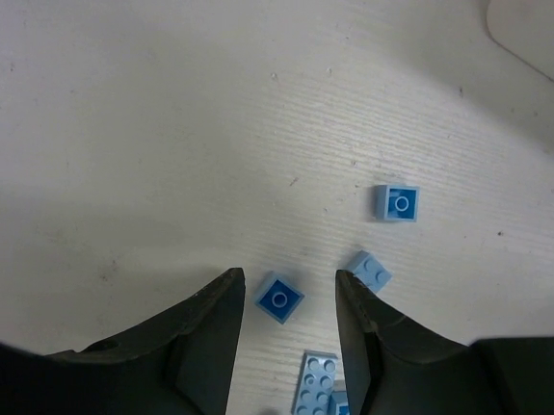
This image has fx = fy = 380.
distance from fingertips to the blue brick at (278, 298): 18 mm.
